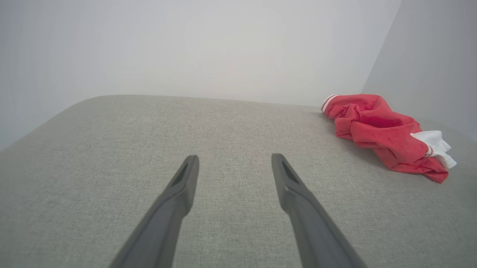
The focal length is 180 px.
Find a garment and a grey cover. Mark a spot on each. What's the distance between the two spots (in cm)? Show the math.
Garment: at (380, 128), depth ≈ 27.8 cm
Grey cover: at (88, 169), depth ≈ 24.3 cm
Gap across the image ≈ 43.0 cm
Depth gap = 27.8 − 24.3 = 3.5 cm
Straight-line distance = √(gap across the image² + depth gap²) = √(43.0² + 3.5²) = 43.1 cm
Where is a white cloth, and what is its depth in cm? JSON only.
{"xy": [429, 137], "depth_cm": 28.4}
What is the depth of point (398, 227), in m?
0.216
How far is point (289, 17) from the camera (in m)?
0.578
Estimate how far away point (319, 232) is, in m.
0.062
